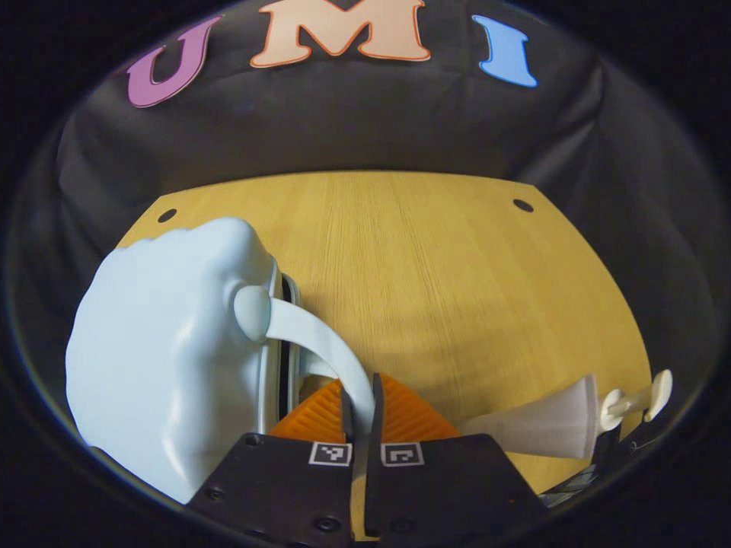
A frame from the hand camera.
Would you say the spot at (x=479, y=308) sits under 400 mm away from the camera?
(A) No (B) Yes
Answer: B
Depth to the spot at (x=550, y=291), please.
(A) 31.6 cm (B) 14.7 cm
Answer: A
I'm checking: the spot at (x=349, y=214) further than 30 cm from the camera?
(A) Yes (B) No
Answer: A
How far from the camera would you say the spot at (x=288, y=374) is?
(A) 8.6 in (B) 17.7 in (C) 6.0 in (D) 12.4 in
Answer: C
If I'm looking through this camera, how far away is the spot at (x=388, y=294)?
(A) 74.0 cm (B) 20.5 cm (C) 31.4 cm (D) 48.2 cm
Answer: C
